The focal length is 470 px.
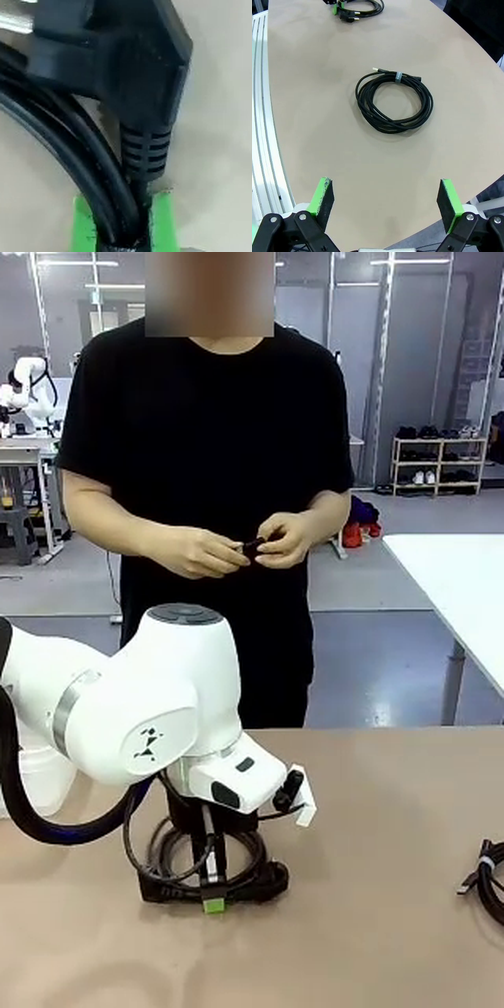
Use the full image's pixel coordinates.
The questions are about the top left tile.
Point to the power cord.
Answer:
[44,109]

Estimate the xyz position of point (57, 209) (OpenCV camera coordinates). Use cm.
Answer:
(-2.3, 2.8, 15.5)

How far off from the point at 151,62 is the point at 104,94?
14mm

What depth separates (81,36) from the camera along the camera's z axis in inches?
4.27

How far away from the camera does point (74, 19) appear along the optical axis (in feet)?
0.349

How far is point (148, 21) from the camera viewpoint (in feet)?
0.346

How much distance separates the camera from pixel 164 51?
10.8 centimetres

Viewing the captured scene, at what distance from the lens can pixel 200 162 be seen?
14.9 centimetres

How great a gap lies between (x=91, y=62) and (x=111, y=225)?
5.0 cm

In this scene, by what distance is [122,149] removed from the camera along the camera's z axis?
0.425 ft

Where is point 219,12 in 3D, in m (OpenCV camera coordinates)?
(0.027, -0.033, 0.130)

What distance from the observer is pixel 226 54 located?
135mm

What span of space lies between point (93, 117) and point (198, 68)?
3.5cm

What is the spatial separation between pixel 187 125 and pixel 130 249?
0.042 metres

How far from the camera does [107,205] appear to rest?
0.132 meters

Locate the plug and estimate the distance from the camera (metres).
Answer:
(116,32), 0.108 metres
